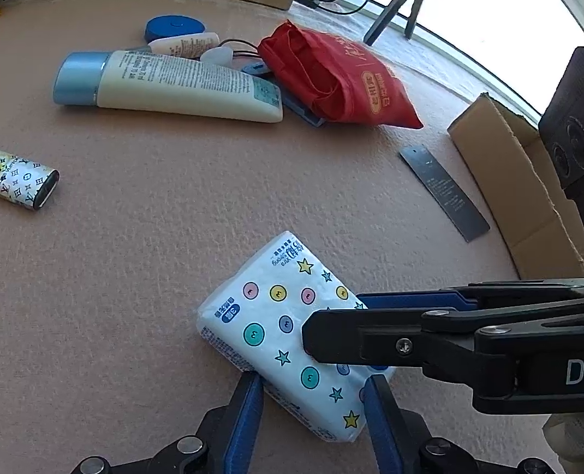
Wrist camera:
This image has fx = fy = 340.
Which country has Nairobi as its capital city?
Nairobi is the capital city of Kenya.
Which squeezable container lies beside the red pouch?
A pale tube with a light blue cap lies to the left of the red pouch.
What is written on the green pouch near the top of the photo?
The pouch is red, not green.
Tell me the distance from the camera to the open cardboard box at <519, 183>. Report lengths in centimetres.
25.0 cm.
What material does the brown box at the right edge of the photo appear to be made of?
The brown box appears to be made of cardboard.
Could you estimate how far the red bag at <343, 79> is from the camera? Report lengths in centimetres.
20.1 cm.
